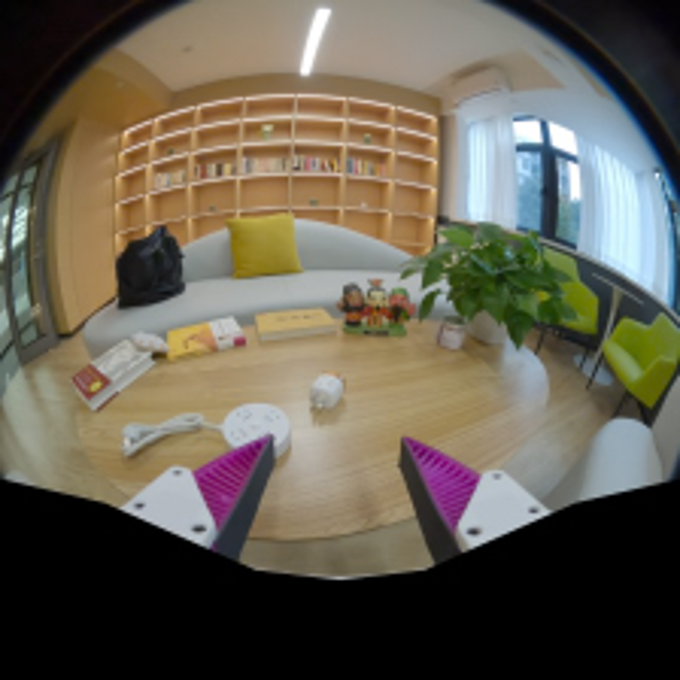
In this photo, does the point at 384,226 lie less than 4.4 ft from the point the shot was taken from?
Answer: Nope.
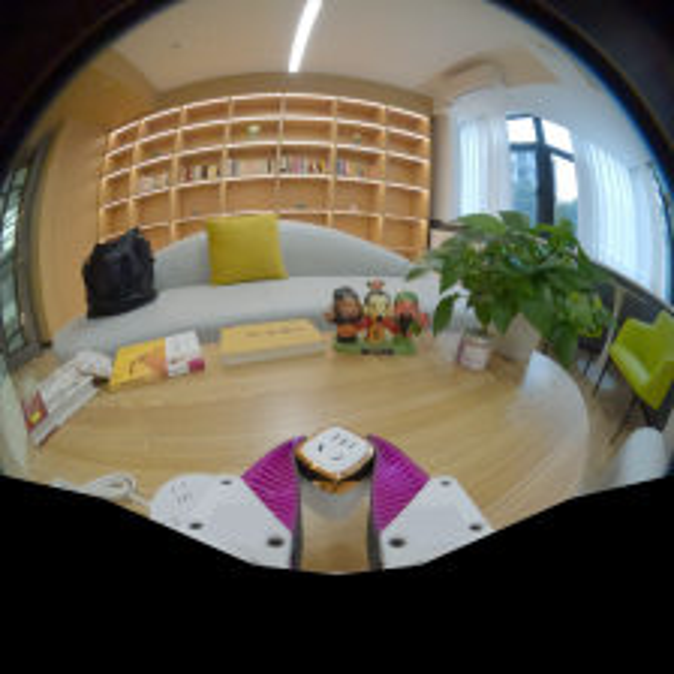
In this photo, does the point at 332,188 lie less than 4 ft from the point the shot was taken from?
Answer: Nope.
